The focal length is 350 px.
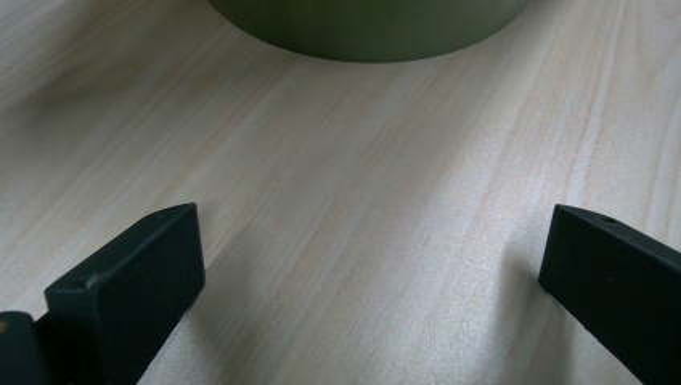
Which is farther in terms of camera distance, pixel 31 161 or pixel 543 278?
pixel 31 161

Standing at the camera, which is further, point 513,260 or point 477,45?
point 477,45

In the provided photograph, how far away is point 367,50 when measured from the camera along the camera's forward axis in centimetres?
13.1

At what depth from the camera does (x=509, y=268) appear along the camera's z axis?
0.332 feet

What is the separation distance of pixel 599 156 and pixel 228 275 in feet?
0.420

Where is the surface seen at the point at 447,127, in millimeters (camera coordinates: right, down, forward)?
(38, -23, 124)

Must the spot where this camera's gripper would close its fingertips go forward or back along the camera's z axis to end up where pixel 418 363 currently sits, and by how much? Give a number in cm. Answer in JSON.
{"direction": "back", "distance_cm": 2.3}

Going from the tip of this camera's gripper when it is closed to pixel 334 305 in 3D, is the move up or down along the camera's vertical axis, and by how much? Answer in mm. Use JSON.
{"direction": "down", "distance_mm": 24}

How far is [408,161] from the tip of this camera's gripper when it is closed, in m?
0.023

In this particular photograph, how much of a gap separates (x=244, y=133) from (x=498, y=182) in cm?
8.8

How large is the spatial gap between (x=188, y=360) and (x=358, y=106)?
0.096 metres

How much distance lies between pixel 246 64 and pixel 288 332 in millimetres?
101

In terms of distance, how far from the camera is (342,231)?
4.19 inches

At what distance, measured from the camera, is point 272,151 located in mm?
119

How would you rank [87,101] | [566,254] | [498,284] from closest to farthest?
1. [566,254]
2. [498,284]
3. [87,101]

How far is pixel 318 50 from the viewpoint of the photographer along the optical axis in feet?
0.443

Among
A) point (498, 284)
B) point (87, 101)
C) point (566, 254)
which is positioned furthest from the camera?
point (87, 101)

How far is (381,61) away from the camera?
0.449 feet

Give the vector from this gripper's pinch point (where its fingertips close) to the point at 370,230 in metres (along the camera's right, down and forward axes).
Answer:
(-0.001, 0.004, -0.007)

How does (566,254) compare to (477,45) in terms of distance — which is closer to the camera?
(566,254)

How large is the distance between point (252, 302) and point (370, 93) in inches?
3.29

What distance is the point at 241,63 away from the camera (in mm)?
138

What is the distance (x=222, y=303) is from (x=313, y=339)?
1.08 inches

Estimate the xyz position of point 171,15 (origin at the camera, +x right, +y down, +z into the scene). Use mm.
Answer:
(-74, -77, 150)

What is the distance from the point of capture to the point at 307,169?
4.57 inches

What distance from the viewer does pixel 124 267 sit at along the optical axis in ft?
0.198

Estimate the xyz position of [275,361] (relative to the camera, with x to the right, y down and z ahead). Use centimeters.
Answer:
(-1.7, 4.4, 9.0)
